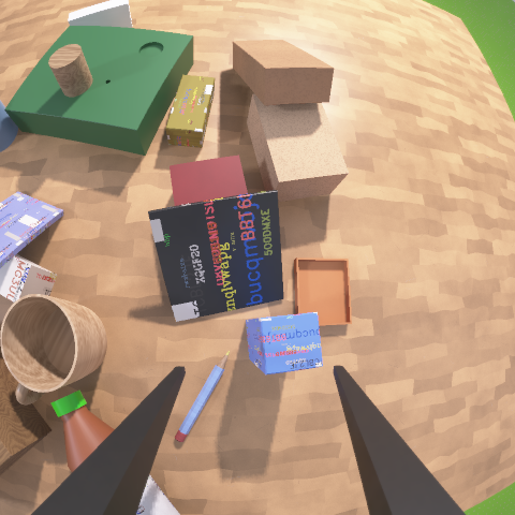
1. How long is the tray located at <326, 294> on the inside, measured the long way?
approximately 6.0cm
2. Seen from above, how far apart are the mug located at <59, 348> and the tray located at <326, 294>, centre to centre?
approximately 24.2cm
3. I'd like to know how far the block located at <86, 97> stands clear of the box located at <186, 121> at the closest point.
approximately 0.7cm
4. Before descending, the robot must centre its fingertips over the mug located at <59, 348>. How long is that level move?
approximately 15.7cm
